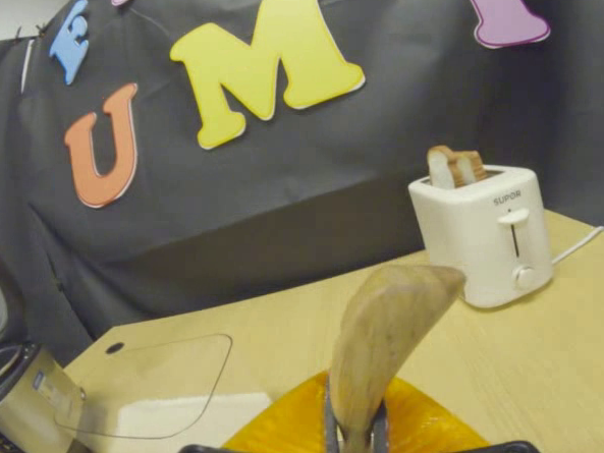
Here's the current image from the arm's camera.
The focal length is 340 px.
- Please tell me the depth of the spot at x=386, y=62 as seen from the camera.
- 0.487 metres
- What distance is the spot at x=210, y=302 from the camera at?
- 0.762 metres
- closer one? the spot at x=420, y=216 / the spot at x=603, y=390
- the spot at x=603, y=390
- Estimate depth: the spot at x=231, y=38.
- 0.567 metres
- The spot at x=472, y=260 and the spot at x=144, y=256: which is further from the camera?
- the spot at x=144, y=256
